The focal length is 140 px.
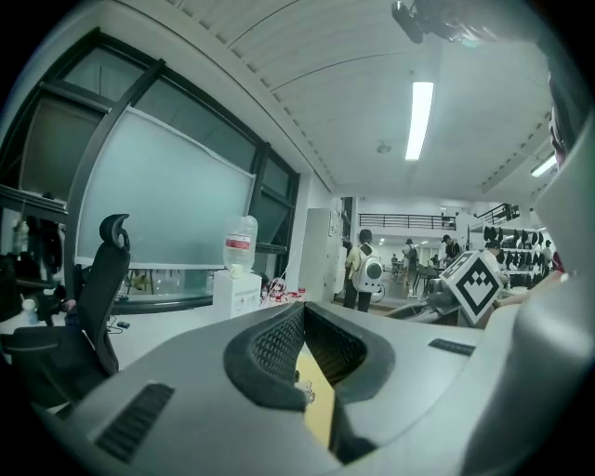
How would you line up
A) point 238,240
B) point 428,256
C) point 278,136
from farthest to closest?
point 428,256 > point 278,136 > point 238,240

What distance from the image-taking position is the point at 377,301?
2499mm

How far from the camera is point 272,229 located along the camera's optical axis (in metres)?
2.320

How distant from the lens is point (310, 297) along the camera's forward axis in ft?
6.772

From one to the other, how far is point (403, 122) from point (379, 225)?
270.78 inches

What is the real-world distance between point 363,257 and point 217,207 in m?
1.779

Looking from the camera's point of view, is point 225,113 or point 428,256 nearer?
point 225,113

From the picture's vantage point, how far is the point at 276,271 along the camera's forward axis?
2405 mm

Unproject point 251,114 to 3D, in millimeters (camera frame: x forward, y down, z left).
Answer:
(1278, -1416, 562)

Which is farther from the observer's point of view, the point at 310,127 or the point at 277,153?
the point at 277,153

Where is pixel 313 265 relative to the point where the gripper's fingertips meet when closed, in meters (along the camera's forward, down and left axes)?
(2.032, 0.385, -0.202)

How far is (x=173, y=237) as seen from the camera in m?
0.991

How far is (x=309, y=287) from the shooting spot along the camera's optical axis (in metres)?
2.110

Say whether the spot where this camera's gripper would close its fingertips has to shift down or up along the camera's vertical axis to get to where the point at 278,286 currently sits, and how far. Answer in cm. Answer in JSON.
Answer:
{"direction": "down", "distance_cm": 66.9}

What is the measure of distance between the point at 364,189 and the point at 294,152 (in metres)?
1.932

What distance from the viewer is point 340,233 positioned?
2.587 metres

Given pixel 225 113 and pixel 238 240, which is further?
pixel 225 113

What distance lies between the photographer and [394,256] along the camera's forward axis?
6.748m

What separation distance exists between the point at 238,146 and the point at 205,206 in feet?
2.993

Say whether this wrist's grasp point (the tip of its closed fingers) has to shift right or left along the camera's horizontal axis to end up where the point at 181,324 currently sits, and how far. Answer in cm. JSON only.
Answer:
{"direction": "left", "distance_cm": 96.4}

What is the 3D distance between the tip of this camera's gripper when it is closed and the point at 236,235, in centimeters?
101.0

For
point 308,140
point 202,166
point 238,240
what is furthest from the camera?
point 308,140

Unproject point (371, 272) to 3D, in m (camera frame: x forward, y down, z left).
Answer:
(1.552, 0.428, -0.849)

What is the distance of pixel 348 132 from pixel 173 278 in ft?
9.113

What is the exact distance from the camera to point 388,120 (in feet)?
4.315

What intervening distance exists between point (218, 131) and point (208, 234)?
1189mm

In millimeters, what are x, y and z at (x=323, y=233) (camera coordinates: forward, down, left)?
(2143, -51, -366)
